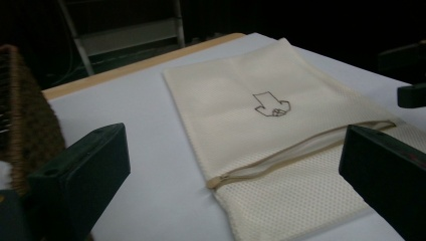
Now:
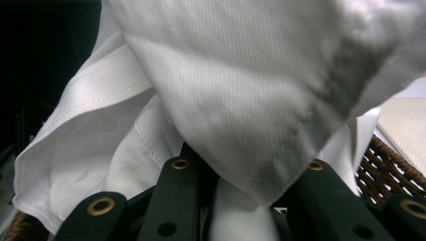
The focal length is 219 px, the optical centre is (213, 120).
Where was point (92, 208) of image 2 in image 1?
on the gripper
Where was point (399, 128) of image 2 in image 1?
[188, 91]
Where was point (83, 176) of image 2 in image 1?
out of view
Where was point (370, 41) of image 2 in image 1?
out of view
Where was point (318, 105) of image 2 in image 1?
out of view
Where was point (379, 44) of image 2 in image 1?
out of view
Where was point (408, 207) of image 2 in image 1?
on the gripper
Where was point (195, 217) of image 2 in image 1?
on the gripper
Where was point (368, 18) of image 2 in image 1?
out of view
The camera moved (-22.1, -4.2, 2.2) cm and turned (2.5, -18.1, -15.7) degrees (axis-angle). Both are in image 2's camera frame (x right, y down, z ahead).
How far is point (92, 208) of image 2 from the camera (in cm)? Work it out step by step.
Same point in image 1: it moves with the camera, so can't triangulate
Depth ≈ 5.8 cm
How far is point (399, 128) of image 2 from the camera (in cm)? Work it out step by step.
Same point in image 1: (188, 91)
Lens distortion: small
Corrected for the turn = (188, 91) rotated by (-2.5, 18.1, 15.7) degrees = (265, 104)
Parallax in x = 265 − 399 = -134 px
Pixels from centre = 265 − 213 = 52 px
Depth = (focal length × move right − pixels from centre × move ahead) / parallax = (219 × (-22.1) − 52 × 2.2) / (-134) = (-4839.9 − 114.4) / (-134) = -4954.3 / (-134) = 37.0 cm
